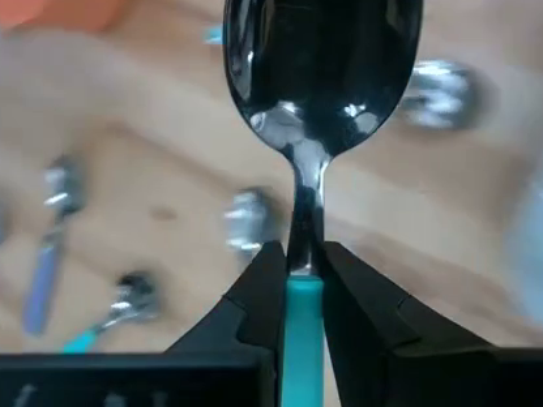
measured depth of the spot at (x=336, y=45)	92 millimeters.
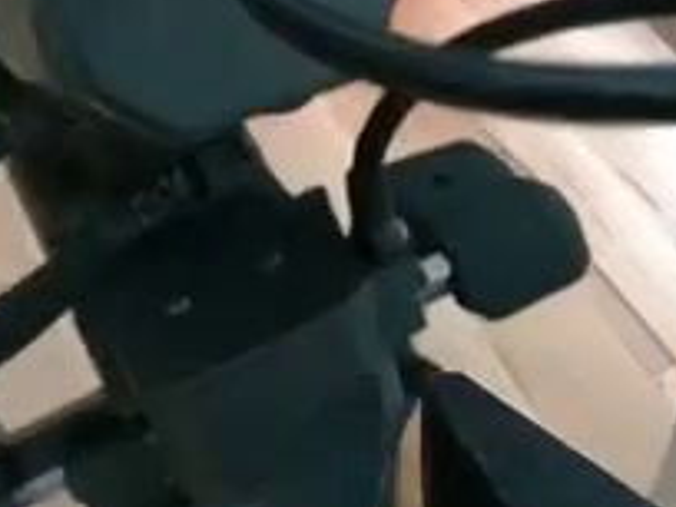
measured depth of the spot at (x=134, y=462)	244 millimeters.
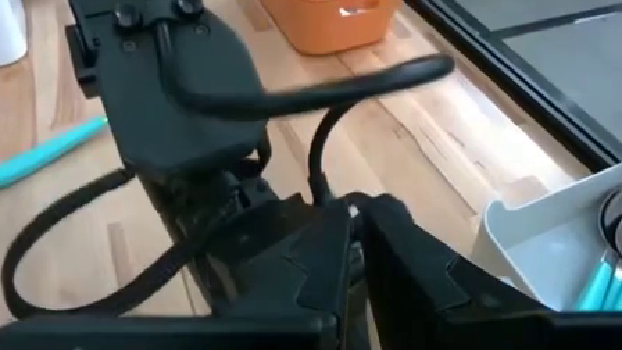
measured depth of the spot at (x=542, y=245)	346 millimeters.
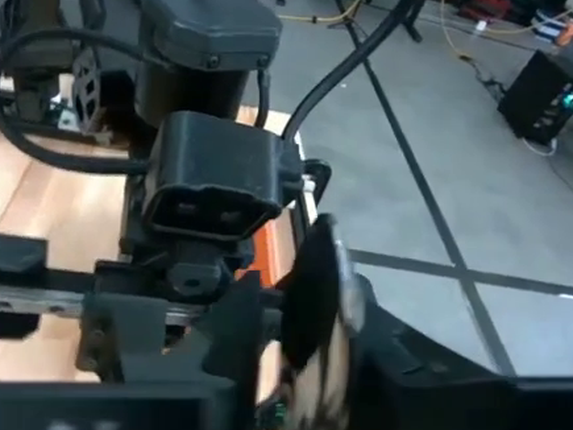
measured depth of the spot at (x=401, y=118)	2909 millimeters.
